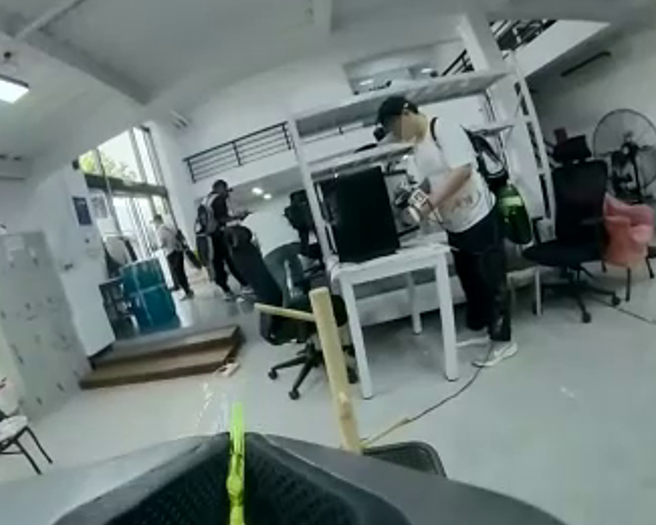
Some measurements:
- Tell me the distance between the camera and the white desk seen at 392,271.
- 1.6 meters
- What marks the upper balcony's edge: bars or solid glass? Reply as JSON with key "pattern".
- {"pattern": "bars"}
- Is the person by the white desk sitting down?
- No, the person by the white desk is standing.
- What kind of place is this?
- An indoor workspace or office
